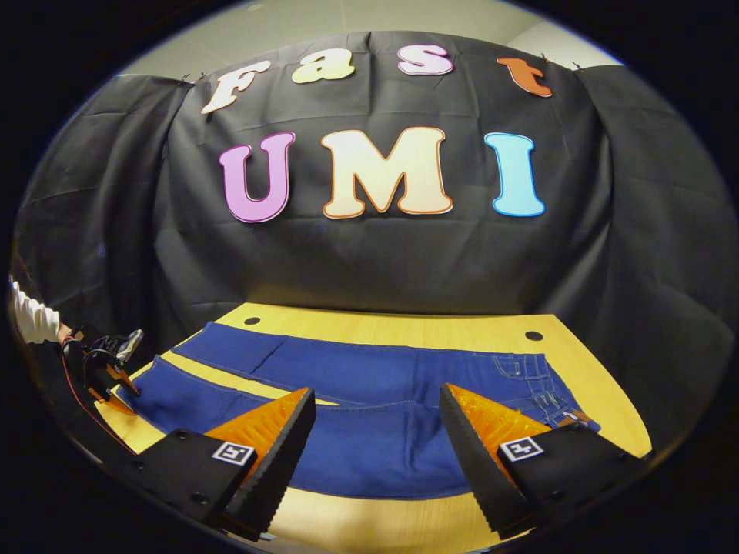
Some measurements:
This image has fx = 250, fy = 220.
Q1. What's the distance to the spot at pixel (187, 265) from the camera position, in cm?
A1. 77.9 cm.

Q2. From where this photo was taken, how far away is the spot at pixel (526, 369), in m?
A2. 0.403 m.

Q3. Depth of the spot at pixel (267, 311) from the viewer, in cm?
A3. 78.3 cm.

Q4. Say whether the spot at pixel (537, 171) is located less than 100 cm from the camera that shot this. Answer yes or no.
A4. Yes.

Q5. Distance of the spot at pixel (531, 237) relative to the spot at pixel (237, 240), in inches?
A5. 36.2 in.

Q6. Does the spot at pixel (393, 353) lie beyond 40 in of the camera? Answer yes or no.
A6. No.

